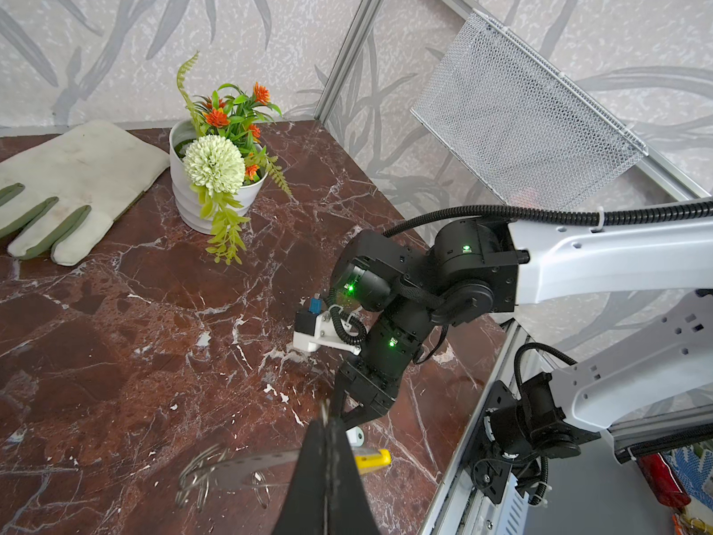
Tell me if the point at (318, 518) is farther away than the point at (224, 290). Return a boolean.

False

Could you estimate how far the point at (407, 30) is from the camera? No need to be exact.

About 699 millimeters.

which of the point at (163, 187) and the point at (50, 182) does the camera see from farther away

My answer is the point at (163, 187).

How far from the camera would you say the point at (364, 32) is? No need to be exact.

Estimated at 739 millimeters.

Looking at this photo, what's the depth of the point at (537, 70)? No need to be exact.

Depth: 576 millimeters.

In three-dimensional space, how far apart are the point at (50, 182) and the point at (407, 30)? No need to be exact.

About 739 millimeters, straight-line.

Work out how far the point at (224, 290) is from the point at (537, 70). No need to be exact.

Looks like 649 millimeters.

